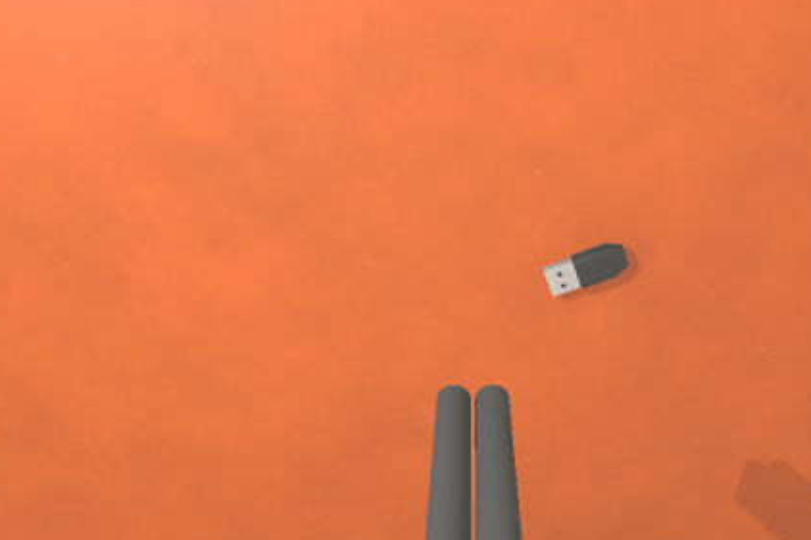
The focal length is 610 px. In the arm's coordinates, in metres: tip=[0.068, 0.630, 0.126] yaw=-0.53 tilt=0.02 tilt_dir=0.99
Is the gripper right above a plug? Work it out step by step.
Plug: pixel (587, 268)
Spot straight below the gripper: (472, 243)
Error right in the picture ≈ 0.045 m
Error up in the picture ≈ -0.007 m
Picture right, in the arm's axes = (cos(yaw), sin(yaw)) = (cos(-0.53), sin(-0.53)) = (0.863, -0.506)
Picture up, in the arm's axes = (-sin(yaw), cos(yaw)) = (0.506, 0.863)
Move = error right × picture right + error up × picture up = 0.045 × (0.863, -0.506) + (-0.007) × (0.506, 0.863) = (0.035, -0.029) m
Target = tip + move = (0.068, 0.630) + (0.035, -0.029) = (0.103, 0.601) m
Length of the move = √(0.035² + (-0.029)²) = 0.045 m
Lined up (within 0.02 m)? 0.045 ≥ 0.02, so no
